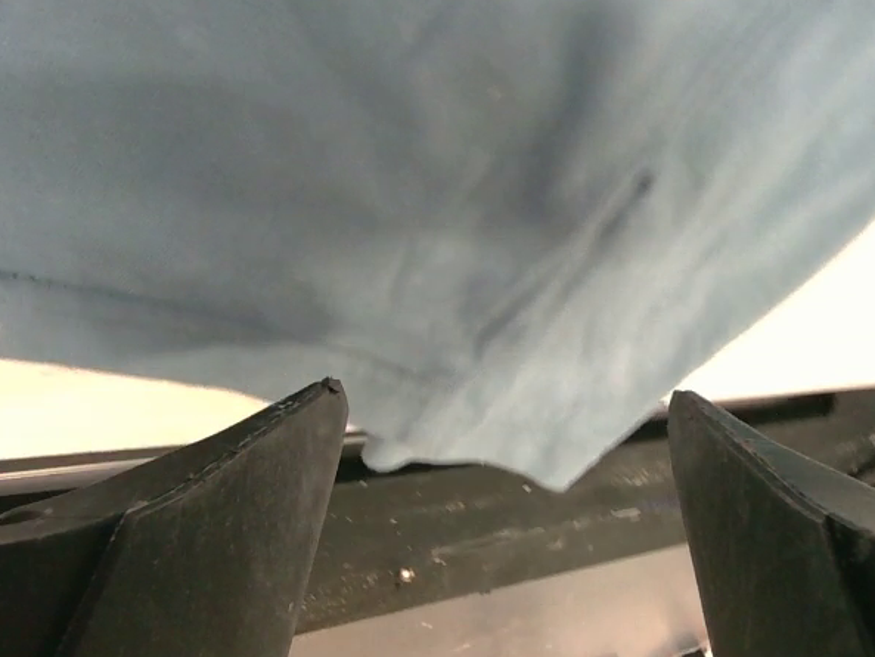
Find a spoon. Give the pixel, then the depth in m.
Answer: not found
